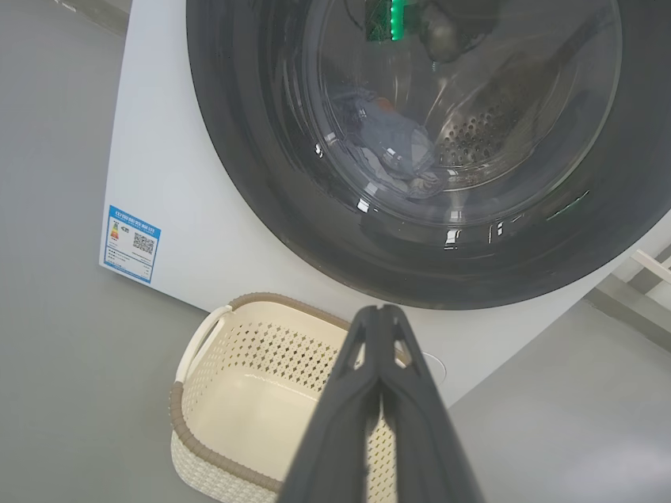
camera-to-basket at (256, 350) minus camera-to-surface at (572, 143)?
219 mm.

What's the distance to the surface at (634, 371) from the camera position?
1180 mm.

Which of the surface at (665, 474) and the surface at (585, 101) is at the greater distance from the camera?
The surface at (665, 474).

For this image, determine the depth of the surface at (5, 31).
972 mm.

Depth reading at the surface at (408, 55)?
380 mm.

